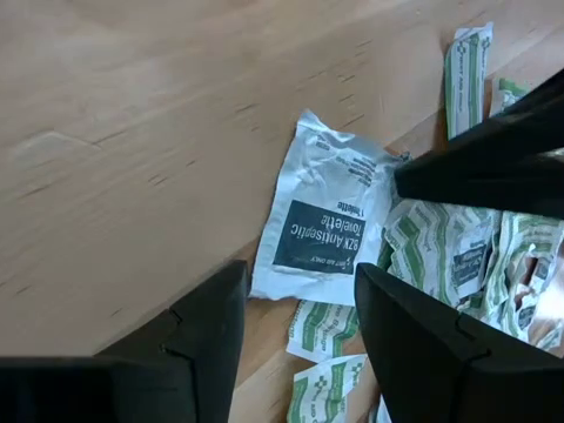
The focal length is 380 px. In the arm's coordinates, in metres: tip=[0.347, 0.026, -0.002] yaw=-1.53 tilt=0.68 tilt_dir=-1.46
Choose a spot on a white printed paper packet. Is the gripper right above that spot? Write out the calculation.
White printed paper packet: at (335, 187)
Where the gripper would land: (287, 275)
Gap right in the image ~ 0.019 m
Gap up in the image ~ 0.024 m
Image right, in the arm's axes = (cos(yaw), sin(yaw)) = (cos(-1.53), sin(-1.53)) = (0.041, -0.999)
Image up, in the arm's axes = (-sin(yaw), cos(yaw)) = (0.999, 0.041)
Move = gap right * image right + gap up * image up = 0.019 * (0.041, -0.999) + 0.024 * (0.999, 0.041) = (0.025, -0.018) m
New position = tip + move = (0.347, 0.026) + (0.025, -0.018) = (0.372, 0.008) m
Distance to move = sqrt(0.025**2 + (-0.018)**2) = 0.031 m
Lined up (within 0.02 m)? 0.031 >= 0.02, so no
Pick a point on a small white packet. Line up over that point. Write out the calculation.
Small white packet: at (324, 324)
Where the gripper would land: (287, 275)
Gap right in the image ~ 0.018 m
Gap up in the image ~ -0.025 m
Image right, in the arm's axes = (cos(yaw), sin(yaw)) = (cos(-1.53), sin(-1.53)) = (0.041, -0.999)
Image up, in the arm's axes = (-sin(yaw), cos(yaw)) = (0.999, 0.041)
Move = gap right * image right + gap up * image up = 0.018 * (0.041, -0.999) + (-0.025) * (0.999, 0.041) = (-0.024, -0.019) m
New position = tip + move = (0.347, 0.026) + (-0.024, -0.019) = (0.323, 0.007) m
Distance to move = sqrt((-0.024)**2 + (-0.019)**2) = 0.031 m
Already lined up (within 0.02 m)? 0.031 >= 0.02, so no
